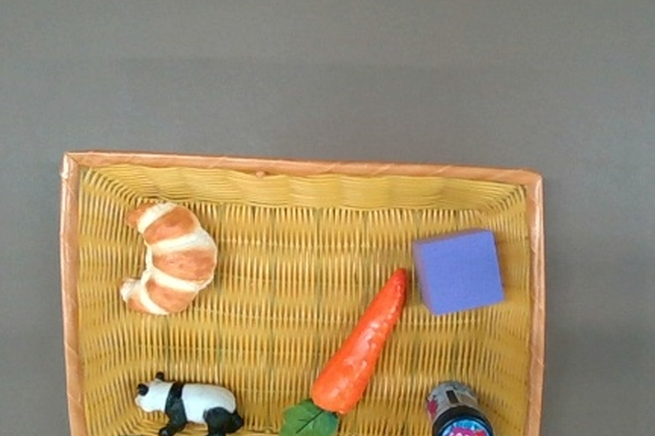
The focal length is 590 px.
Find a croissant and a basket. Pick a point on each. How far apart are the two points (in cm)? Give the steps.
Croissant: at (179, 259), depth ≈ 49.0 cm
Basket: at (311, 236), depth ≈ 54.1 cm
Gap in the image plane ≈ 10.8 cm
Depth gap = 54.1 − 49.0 = 5.1 cm
Distance = √(gap in the image plane² + depth gap²) = √(10.8² + 5.1²) = 11.9 cm
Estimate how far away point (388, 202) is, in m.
0.52
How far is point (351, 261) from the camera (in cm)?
54.3
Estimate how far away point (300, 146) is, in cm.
53.9
